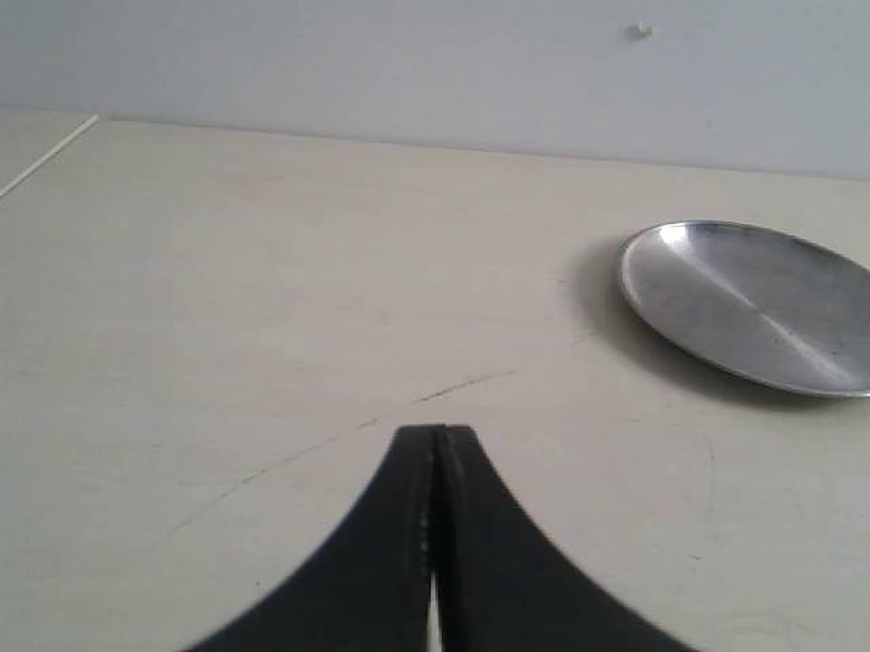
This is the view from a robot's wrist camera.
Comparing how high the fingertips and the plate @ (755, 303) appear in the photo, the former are lower.
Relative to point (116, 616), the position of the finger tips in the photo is higher.
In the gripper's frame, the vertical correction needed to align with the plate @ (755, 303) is 10.4 cm down.
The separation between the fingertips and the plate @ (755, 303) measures 43.5 cm.
